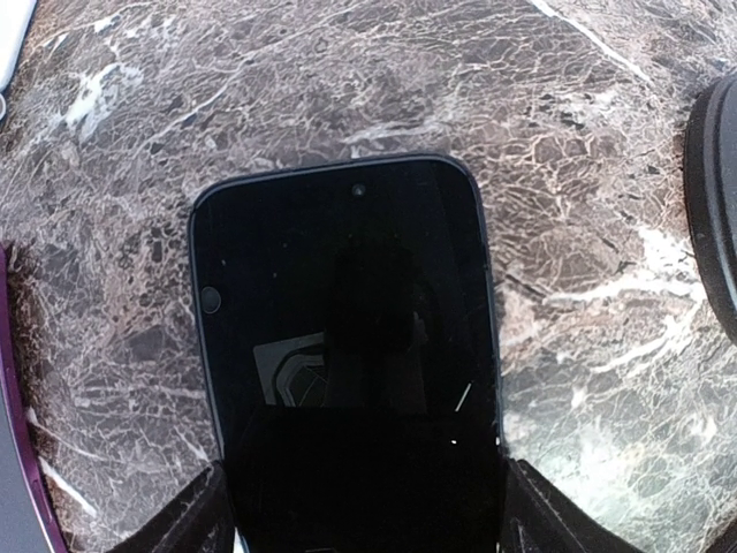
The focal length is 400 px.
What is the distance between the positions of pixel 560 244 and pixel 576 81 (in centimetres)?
5.3

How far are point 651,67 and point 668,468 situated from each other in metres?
0.137

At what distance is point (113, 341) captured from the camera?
0.100 metres

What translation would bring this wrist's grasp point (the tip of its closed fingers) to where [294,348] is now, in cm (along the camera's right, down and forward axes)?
(-1.8, -3.7, 0.1)

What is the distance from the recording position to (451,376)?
92 mm

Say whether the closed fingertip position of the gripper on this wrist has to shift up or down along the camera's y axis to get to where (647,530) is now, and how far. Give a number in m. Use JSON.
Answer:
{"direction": "down", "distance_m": 0.033}

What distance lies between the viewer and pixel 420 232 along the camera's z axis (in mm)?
94

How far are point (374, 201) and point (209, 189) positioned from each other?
45mm

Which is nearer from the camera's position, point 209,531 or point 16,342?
point 209,531

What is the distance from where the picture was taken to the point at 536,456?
95mm

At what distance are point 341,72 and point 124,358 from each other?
0.338 ft

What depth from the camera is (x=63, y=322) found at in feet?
0.330

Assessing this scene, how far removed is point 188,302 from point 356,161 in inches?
2.28

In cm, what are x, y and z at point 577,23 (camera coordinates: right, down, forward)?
(7.4, -8.6, 10.0)

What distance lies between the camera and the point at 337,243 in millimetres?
94

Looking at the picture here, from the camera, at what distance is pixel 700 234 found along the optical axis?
91 mm

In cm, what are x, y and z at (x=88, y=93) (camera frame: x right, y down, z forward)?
(-9.4, -6.4, 10.4)

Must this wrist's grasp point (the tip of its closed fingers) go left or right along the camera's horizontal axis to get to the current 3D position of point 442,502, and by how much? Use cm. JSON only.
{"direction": "right", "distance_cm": 1.9}

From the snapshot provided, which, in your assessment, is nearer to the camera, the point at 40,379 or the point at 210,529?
the point at 210,529

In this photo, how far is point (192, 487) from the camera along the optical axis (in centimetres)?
7.7

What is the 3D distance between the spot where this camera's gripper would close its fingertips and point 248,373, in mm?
43

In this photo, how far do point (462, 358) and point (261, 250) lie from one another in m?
0.055

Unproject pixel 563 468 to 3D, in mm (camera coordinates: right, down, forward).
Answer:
(59, 55, 94)

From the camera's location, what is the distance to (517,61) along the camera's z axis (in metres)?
0.100
